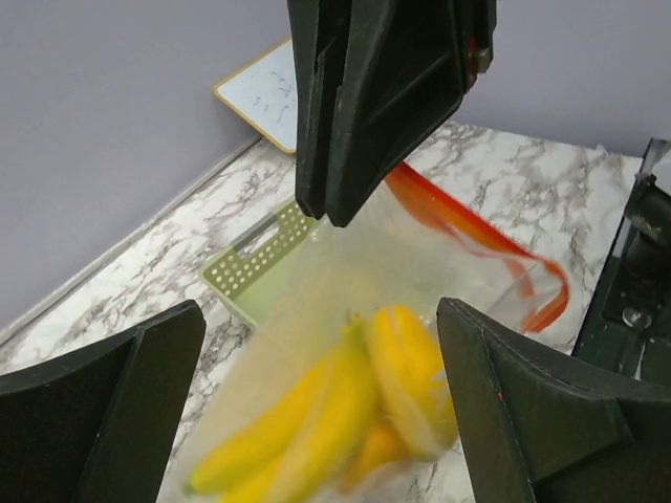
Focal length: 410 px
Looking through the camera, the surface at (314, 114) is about 0.147 metres away.
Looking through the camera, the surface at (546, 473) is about 0.075 metres away.
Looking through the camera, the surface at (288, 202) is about 0.623 metres away.
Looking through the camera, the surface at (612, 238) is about 0.586 metres away.
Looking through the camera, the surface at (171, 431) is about 0.120 metres away.
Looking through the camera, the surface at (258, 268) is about 0.627 metres away.
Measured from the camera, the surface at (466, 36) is 0.156 metres away.
